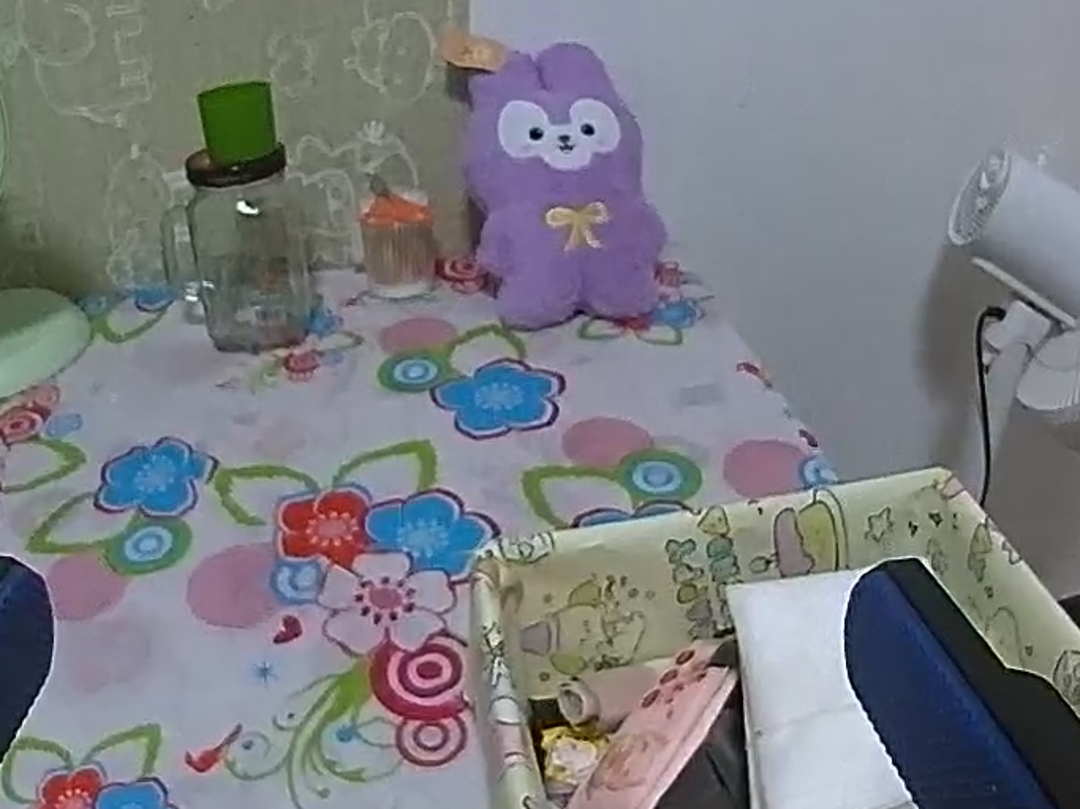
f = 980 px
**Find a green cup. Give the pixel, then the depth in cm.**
(237, 122), 64.8 cm

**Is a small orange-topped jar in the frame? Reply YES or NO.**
YES

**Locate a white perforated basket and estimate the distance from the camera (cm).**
I'd need a view that shows the white perforated basket, and this one doesn't.

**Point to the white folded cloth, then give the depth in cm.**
(804, 703), 26.1 cm

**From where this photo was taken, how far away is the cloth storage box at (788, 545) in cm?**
Its depth is about 34.9 cm.

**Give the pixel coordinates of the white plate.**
I can't see the white plate here.

